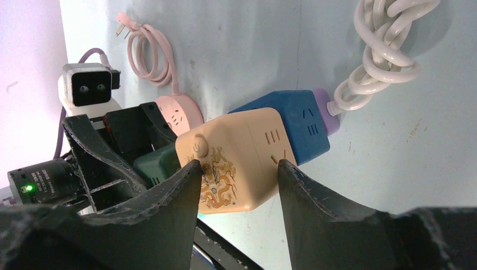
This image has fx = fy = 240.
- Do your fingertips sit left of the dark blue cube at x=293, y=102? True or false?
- True.
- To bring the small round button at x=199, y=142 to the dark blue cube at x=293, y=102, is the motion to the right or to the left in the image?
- Right.
